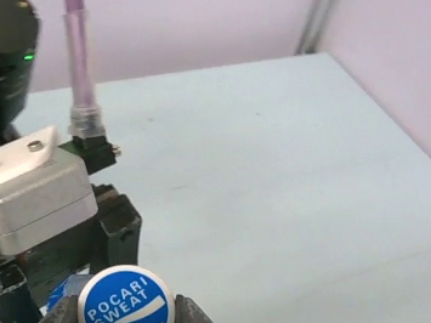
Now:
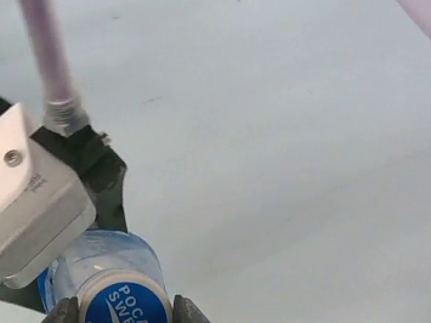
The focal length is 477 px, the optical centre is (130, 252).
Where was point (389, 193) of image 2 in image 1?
[396, 286]
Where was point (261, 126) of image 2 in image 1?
[276, 218]
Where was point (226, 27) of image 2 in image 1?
[247, 134]
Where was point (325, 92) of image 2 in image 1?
[336, 194]
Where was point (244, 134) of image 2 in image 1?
[260, 223]
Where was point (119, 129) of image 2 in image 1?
[147, 210]
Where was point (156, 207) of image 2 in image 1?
[176, 279]
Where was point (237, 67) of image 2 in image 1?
[256, 167]
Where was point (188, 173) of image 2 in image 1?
[208, 252]
